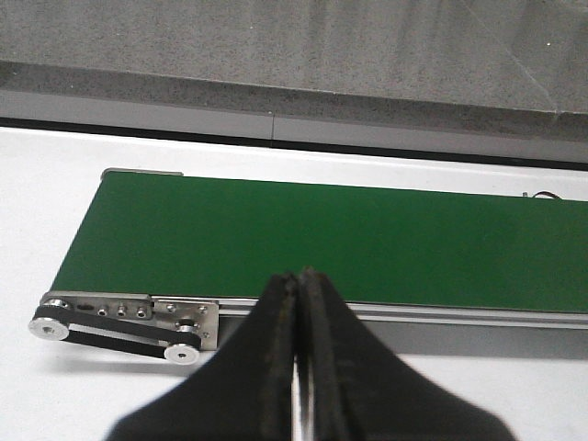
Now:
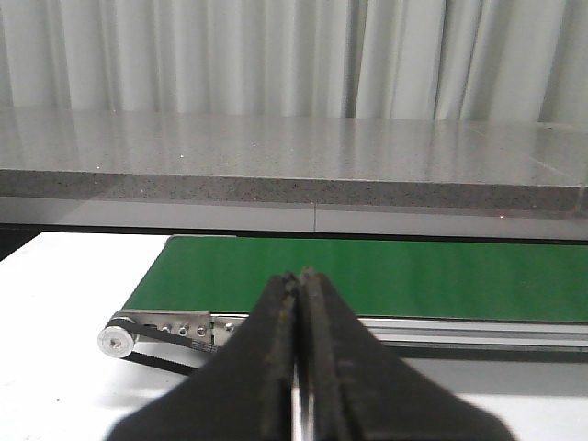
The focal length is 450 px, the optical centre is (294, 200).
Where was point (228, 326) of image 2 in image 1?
[170, 308]
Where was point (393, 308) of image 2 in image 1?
[341, 287]
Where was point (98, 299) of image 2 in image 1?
[33, 229]
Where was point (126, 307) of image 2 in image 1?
[55, 288]
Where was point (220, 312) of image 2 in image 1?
[162, 294]
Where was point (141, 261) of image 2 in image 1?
[78, 175]
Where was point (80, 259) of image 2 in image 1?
[8, 170]
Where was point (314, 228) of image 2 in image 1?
[272, 135]
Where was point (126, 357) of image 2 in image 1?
[61, 340]
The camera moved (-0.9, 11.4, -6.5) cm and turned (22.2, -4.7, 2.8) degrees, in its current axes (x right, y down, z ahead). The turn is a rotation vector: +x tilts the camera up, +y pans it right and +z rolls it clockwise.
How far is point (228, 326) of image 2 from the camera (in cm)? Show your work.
In image 1: (170, 308)
Lens distortion: small
Corrected for the turn = (170, 308) rotated by (-22.2, 4.7, -2.8) degrees = (200, 525)
Disparity in y = 525 − 326 = 199 px
Pixels from centre = 525 − 200 = 325 px
Depth = (focal length × move down − pixels from centre × move ahead) ÷ disparity = (450 × 11.4 − 325 × (-6.5)) ÷ 199 = (5130 − (-2112.5)) ÷ 199 = 7242.5 ÷ 199 = 36.4 cm
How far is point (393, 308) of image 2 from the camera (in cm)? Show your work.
In image 1: (341, 287)
Lens distortion: small
Corrected for the turn = (341, 287) rotated by (-22.2, 4.7, -2.8) degrees = (401, 493)
Disparity in y = 493 − 308 = 185 px
Pixels from centre = 493 − 200 = 293 px
Depth = (focal length × move down − pixels from centre × move ahead) ÷ disparity = (450 × 11.4 − 293 × (-6.5)) ÷ 185 = (5130 − (-1904.5)) ÷ 185 = 7034.5 ÷ 185 = 38.0 cm
